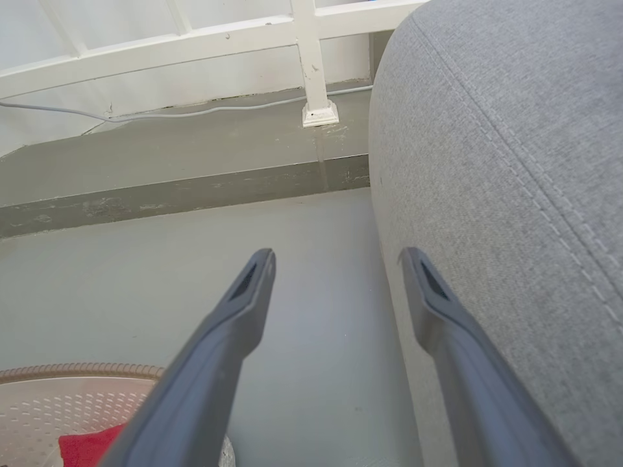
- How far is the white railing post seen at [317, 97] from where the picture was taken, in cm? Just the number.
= 59.8
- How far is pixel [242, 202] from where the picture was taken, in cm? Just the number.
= 60.7
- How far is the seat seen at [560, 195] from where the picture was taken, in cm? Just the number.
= 10.5
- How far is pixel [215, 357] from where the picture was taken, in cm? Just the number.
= 7.0
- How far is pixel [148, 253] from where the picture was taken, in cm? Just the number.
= 56.7
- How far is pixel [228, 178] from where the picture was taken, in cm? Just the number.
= 56.9
